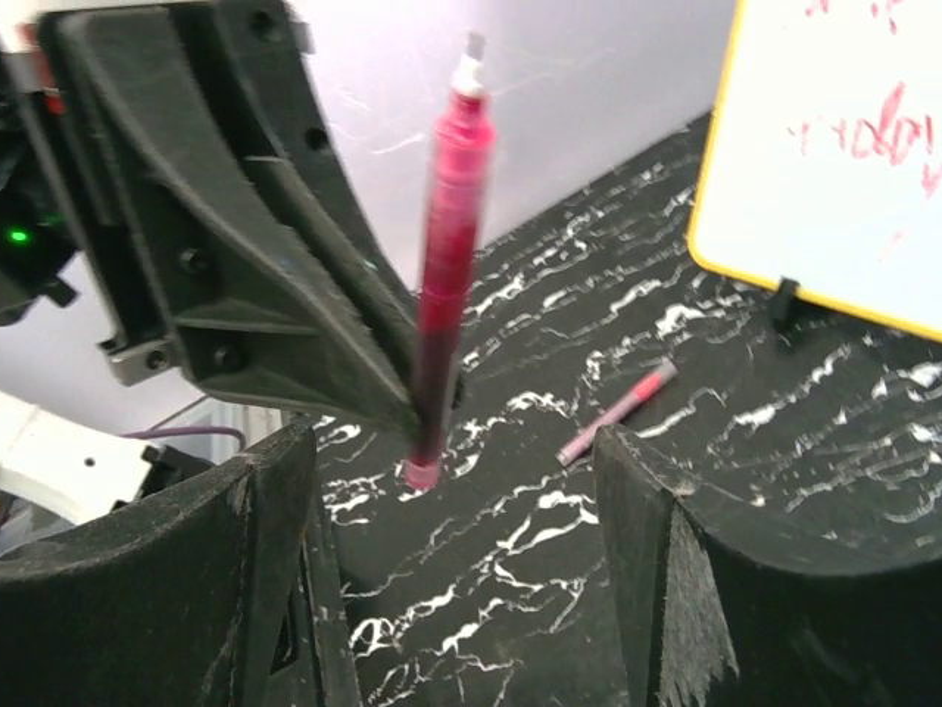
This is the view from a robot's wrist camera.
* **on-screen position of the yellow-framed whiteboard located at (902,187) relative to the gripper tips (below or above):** above
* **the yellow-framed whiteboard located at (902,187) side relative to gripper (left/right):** right
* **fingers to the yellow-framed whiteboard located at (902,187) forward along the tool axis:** 0.267 metres
